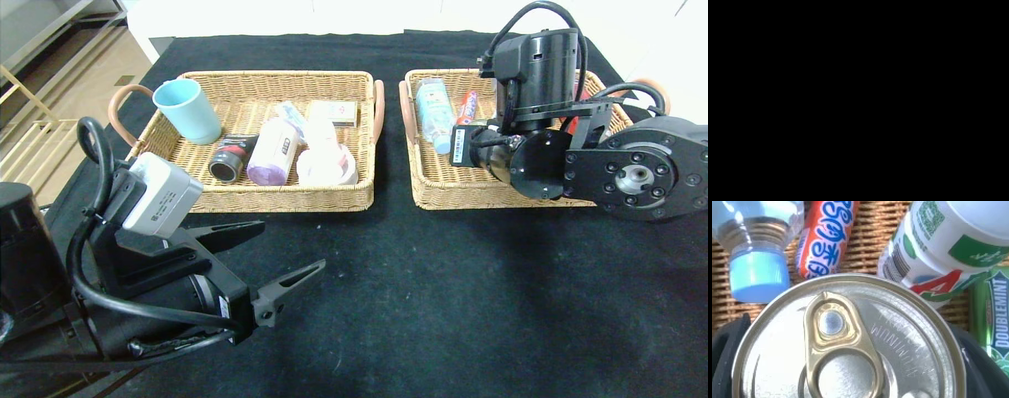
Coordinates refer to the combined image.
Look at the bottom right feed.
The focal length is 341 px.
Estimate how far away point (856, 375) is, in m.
0.099
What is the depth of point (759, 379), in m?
0.101
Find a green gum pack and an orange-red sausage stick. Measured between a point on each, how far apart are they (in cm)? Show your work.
Green gum pack: pixel (1003, 324), depth ≈ 19.6 cm
Orange-red sausage stick: pixel (829, 219), depth ≈ 19.8 cm
Offset in the image plane ≈ 11.8 cm
Depth offset = 19.8 − 19.6 = 0.2 cm
Total distance = √(offset in the image plane² + depth offset²) = √(11.8² + 0.2²) = 11.8 cm
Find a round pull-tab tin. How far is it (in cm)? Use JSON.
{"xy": [849, 388], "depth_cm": 9.8}
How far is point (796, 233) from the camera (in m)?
0.201
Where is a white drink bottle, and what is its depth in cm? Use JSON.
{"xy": [975, 219], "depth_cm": 12.2}
